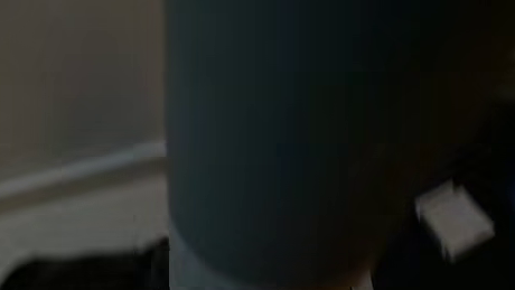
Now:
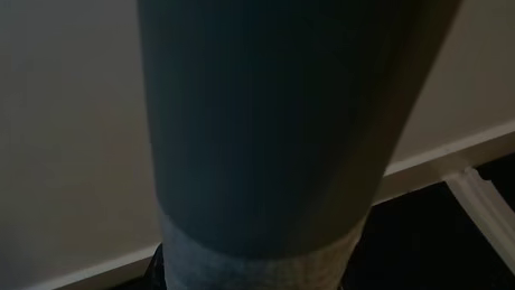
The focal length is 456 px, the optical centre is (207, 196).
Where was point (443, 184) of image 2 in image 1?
out of view
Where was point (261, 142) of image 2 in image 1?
moved
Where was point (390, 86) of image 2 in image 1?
on the gripper
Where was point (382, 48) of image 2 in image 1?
on the gripper
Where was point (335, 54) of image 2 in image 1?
on the gripper
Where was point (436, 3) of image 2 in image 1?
on the gripper
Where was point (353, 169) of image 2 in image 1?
on the gripper
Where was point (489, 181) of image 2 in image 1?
out of view
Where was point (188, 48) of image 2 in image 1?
on the gripper
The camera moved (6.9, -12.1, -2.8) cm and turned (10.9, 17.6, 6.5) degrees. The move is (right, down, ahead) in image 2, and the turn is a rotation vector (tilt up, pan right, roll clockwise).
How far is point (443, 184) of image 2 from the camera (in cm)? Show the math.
Match in image 1: out of view, so can't triangulate
Estimated depth ≈ 83.2 cm
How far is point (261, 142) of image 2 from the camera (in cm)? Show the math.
Match in image 1: it moved, so can't triangulate
Estimated depth ≈ 4.9 cm
